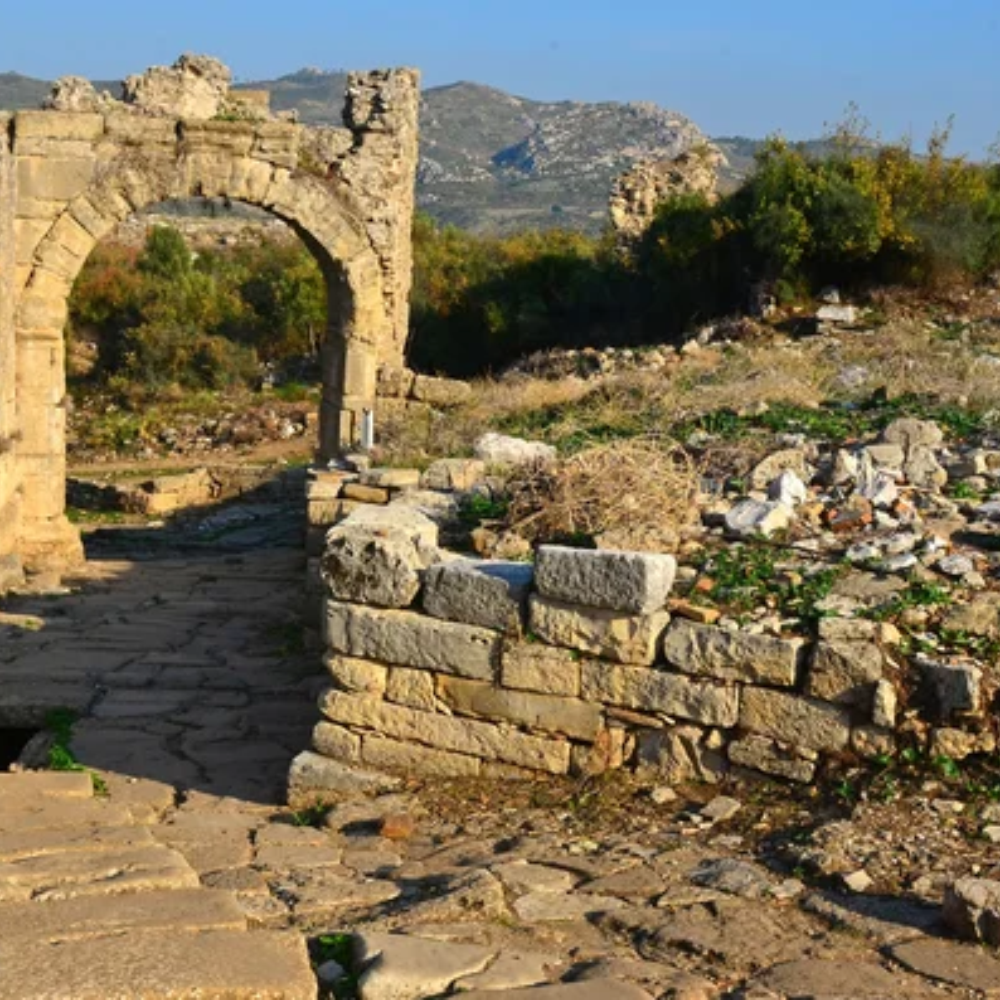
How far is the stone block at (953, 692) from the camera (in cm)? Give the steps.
Edges: (917, 674), (983, 674)
Actual size ≈ 21.3 cm
Size in the image = 983 - 917 = 66 px
Focal length ≈ 1490 px
Distance = focal length * actual size / size in the image = 1490 * 21.3 / 66 = 480.9 cm
